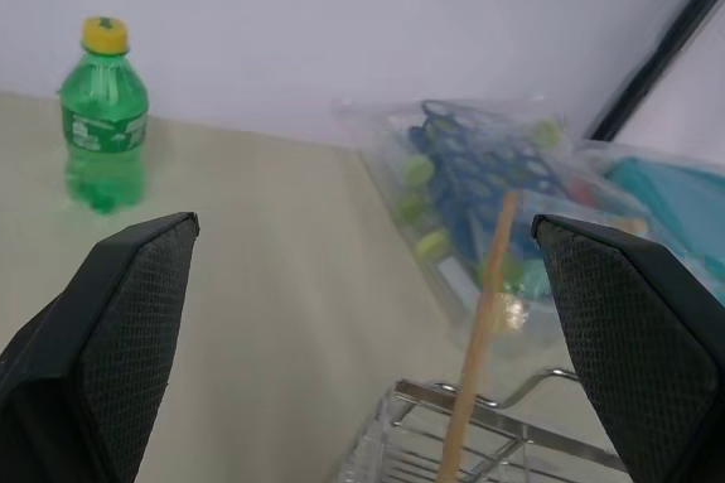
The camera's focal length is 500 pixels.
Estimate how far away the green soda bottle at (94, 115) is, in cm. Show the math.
True span ≈ 6.1 cm
Edges: (62, 115), (146, 115)
Span in the image = 146 - 62 = 84 px
Depth = focal length · true span / span in the image = 500 · 6.1 / 84 = 36.3 cm
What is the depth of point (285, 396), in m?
0.34
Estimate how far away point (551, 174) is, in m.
0.51
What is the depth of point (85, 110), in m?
0.36
